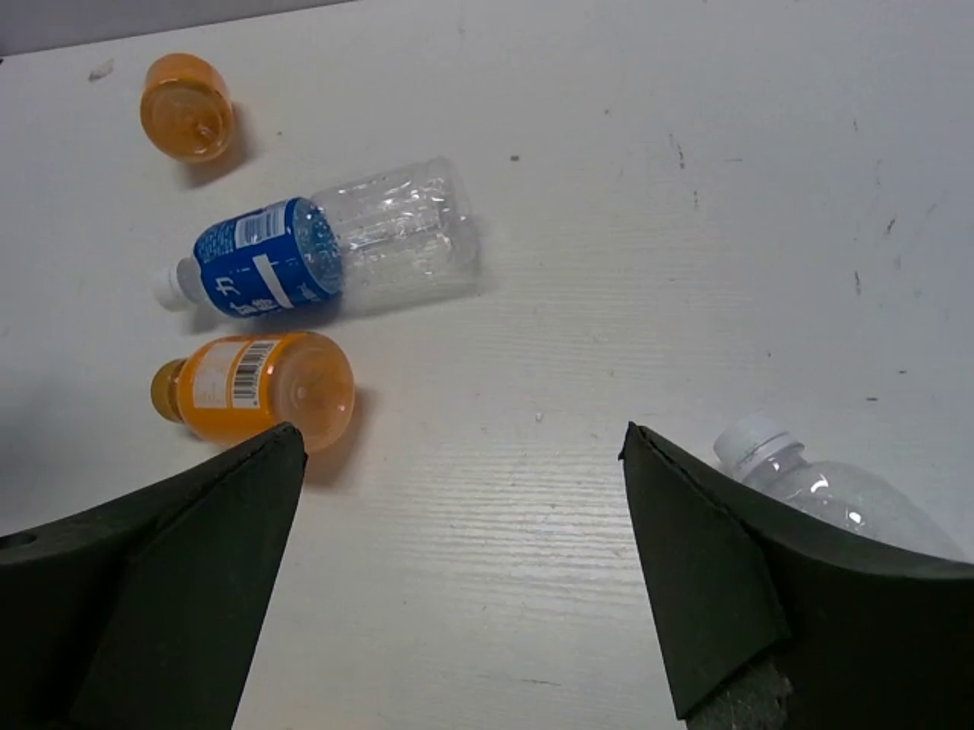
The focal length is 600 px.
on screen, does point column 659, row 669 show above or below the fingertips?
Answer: below
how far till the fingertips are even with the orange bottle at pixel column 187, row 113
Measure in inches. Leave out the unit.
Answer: 13.9
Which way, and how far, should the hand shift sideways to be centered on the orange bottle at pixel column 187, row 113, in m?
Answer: 0.223 to the left
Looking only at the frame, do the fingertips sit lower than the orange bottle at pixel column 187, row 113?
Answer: yes
